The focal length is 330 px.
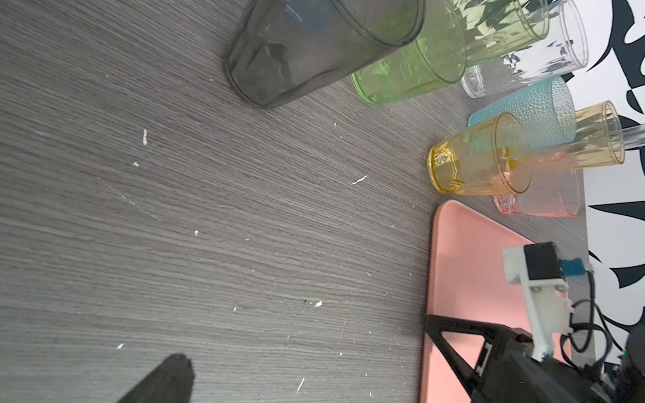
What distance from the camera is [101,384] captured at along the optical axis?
199 millimetres

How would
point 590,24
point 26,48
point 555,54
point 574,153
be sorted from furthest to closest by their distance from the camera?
point 590,24
point 574,153
point 555,54
point 26,48

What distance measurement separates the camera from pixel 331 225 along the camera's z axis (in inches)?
11.83

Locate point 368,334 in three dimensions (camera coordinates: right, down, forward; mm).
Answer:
(45, 115, 314)

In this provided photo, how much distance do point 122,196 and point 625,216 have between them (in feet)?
3.160

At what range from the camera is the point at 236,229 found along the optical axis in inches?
9.89

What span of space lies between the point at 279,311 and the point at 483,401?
17.5 cm

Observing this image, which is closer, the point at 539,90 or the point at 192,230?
the point at 192,230

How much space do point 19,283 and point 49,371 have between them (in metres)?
0.046

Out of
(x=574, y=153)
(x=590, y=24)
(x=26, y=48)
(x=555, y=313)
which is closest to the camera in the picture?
(x=26, y=48)

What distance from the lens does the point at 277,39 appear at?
0.615 feet

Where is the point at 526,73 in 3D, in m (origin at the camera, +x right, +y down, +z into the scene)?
(0.262, -0.154, 0.403)

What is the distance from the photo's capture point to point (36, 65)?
0.195 meters

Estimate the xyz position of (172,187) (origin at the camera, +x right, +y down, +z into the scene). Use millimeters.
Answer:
(-100, -10, 229)

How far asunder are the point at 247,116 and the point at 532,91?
0.347m

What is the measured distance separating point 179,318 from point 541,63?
1.492 ft

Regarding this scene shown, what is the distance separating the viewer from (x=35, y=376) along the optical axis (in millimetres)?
184

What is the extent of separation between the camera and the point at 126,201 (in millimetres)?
214

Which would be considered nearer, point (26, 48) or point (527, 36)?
point (26, 48)

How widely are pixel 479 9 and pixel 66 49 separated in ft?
1.084

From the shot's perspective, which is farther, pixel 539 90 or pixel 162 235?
pixel 539 90

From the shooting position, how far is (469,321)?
314mm

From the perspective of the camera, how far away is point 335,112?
0.319 meters
